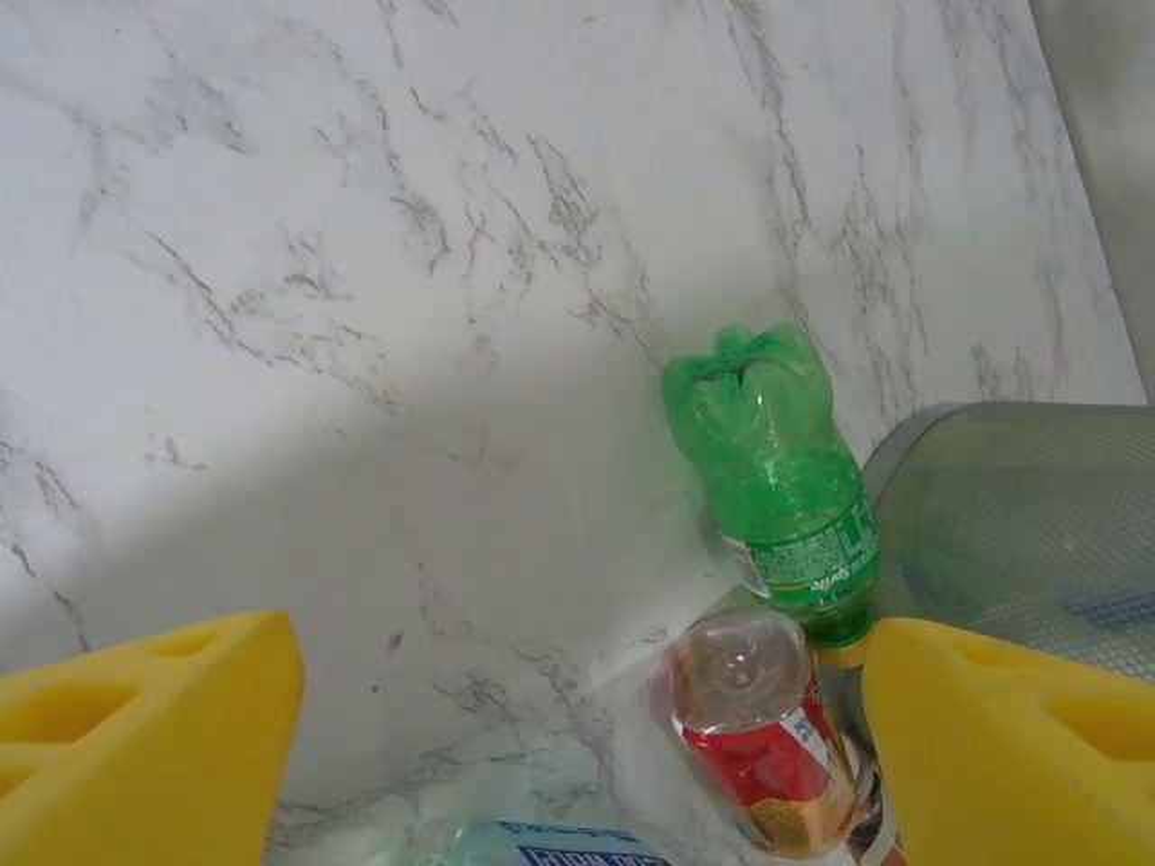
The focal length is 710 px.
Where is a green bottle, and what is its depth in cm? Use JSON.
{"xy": [751, 405], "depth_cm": 24.9}
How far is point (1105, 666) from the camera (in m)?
0.254
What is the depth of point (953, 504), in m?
0.324
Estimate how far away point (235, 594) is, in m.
0.207
